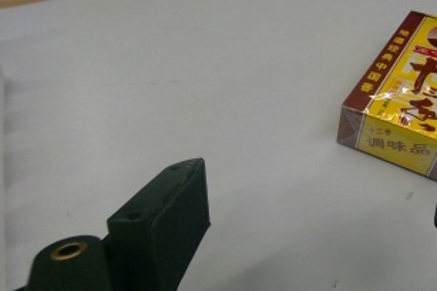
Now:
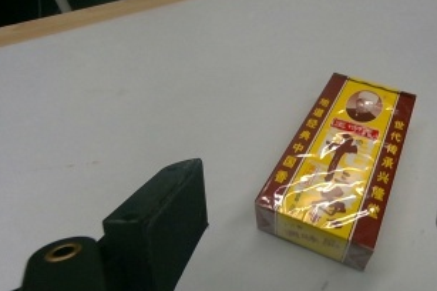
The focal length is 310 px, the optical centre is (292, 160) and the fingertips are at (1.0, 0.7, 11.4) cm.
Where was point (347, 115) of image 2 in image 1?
[429, 43]
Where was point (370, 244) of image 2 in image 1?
out of view
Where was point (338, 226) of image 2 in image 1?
[430, 129]
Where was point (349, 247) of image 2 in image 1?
out of view
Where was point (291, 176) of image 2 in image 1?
[376, 87]
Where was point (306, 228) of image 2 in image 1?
[395, 132]
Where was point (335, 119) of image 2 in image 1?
[417, 46]
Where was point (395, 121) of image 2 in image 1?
out of view
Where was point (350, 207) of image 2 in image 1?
out of view
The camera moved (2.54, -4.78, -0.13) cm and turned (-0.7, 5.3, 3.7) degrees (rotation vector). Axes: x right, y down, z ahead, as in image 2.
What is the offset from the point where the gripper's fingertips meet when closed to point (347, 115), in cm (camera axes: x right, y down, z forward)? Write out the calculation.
Match in image 1: (429, 43)
Lens distortion: small
Corrected for the turn = (429, 43) rotated by (0.7, -5.3, -3.7) degrees = (389, 35)
Disparity in y = 35 - 115 = -80 px
Pixels from centre = 35 - 160 = -125 px
Depth = (focal length * move down - pixels from centre * move ahead) / disparity = (310 * (-4.78) - (-125) * (-0.13)) / (-80) = (-1481.8 - 16.25) / (-80) = -1498.05 / (-80) = 18.7 cm
Right of the camera = (x - centre x) * depth / focal length = (347 - 292) * 18.7 / 310 = 3.3 cm
Down from the camera = (y - centre y) * depth / focal length = (115 - 160) * 18.7 / 310 = -2.7 cm
From the fingertips = (right, down, depth) - fingertips = (3.3, -2.7, 18.7) - (1.0, 0.7, 11.4) = (2.3, -3.4, 7.3) cm
Between the fingers? no
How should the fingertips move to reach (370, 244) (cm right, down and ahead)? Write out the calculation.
Match in image 1: out of view, so can't triangulate
Estimated depth ~ 13.4 cm
Right of the camera = (x - centre x) * depth / focal length = (370 - 292) * 13.4 / 310 = 3.4 cm
Down from the camera = (y - centre y) * depth / focal length = (244 - 160) * 13.4 / 310 = 3.6 cm
From the fingertips = (right, down, depth) - fingertips = (3.4, 3.6, 13.4) - (1.0, 0.7, 11.4) = (2.4, 2.9, 2.0) cm
Between the fingers? no
